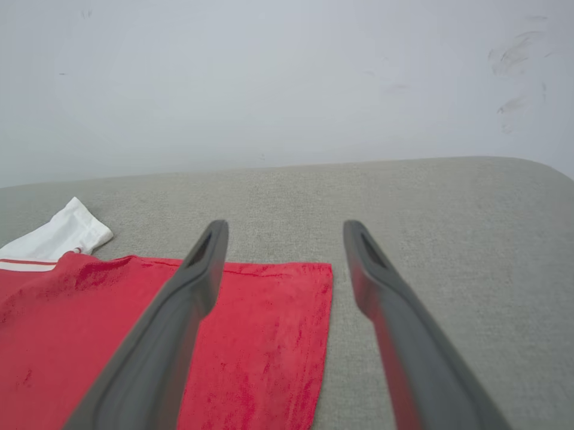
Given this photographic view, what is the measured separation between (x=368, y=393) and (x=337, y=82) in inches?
19.67

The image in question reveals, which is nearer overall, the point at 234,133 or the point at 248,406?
the point at 248,406

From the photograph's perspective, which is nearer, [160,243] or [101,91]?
[160,243]

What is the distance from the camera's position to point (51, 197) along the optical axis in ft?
1.555

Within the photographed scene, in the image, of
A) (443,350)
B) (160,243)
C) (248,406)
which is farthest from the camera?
(160,243)

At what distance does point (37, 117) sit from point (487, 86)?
0.927m

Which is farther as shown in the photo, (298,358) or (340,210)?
(340,210)

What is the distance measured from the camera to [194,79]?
1.814ft

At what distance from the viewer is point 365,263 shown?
86 millimetres

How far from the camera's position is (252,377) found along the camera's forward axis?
0.205m

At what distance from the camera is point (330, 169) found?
45.1 cm

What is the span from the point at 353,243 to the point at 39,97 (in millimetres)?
797

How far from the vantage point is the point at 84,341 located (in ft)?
0.786

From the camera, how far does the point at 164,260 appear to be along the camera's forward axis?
29.7 centimetres

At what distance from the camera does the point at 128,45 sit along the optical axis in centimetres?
52.6

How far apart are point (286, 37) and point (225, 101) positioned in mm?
163

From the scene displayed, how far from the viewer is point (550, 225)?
29.6 centimetres

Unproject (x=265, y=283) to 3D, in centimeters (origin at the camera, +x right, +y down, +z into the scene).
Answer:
(-1.9, 6.1, 26.4)

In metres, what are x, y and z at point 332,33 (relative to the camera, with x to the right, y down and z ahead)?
(0.078, -0.308, 0.488)

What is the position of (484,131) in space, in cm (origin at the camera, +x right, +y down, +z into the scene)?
(38.0, -16.3, 55.9)

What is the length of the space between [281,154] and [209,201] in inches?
10.96

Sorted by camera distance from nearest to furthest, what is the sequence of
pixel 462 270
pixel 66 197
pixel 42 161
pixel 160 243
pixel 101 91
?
pixel 462 270, pixel 160 243, pixel 66 197, pixel 101 91, pixel 42 161

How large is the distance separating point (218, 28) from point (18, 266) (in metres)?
0.461
